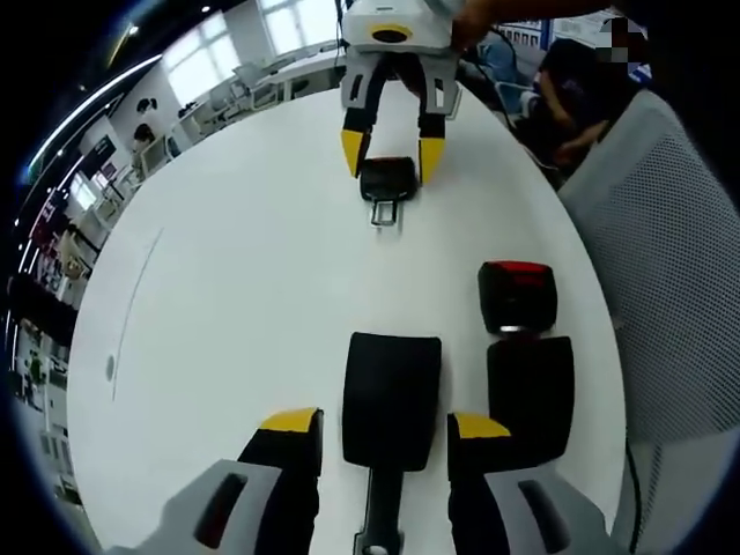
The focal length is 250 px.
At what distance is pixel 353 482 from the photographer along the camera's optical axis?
121 mm

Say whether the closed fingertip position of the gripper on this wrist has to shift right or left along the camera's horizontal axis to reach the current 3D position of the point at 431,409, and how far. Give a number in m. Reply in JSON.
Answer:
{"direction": "right", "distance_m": 0.022}

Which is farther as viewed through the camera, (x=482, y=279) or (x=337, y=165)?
(x=337, y=165)

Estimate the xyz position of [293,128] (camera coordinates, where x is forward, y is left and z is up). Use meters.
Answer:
(0.329, 0.150, 0.282)

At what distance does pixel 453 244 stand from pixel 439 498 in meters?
0.185

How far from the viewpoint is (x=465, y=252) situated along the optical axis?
183mm

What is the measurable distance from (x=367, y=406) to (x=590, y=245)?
0.845 ft

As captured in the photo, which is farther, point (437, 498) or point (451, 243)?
point (451, 243)

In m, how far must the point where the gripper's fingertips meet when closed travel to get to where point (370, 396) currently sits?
0.012

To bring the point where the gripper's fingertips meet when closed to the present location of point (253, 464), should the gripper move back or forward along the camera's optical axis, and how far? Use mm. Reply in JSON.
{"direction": "back", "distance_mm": 58}

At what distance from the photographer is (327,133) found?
0.298 m

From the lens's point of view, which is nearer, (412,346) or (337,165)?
(412,346)

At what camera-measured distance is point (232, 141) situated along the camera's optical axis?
0.366 meters

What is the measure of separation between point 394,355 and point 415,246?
0.097 meters

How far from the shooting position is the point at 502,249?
0.181 metres

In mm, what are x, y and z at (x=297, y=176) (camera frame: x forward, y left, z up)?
(254, 98, 140)

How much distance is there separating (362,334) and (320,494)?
0.370 ft

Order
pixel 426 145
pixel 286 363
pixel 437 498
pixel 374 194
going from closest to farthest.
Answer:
pixel 437 498, pixel 286 363, pixel 426 145, pixel 374 194

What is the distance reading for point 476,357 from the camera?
148 millimetres

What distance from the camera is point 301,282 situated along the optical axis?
187mm

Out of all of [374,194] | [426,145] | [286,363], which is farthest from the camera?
[374,194]

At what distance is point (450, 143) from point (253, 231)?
0.249 m

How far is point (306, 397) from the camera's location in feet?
0.487

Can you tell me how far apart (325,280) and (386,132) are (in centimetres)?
23.3

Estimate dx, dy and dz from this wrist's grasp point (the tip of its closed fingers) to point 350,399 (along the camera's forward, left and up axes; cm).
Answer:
(0.2, 1.9, 0.5)

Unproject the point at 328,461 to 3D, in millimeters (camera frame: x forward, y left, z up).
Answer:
(128, 33, -106)

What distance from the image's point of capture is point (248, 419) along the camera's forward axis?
0.143 meters
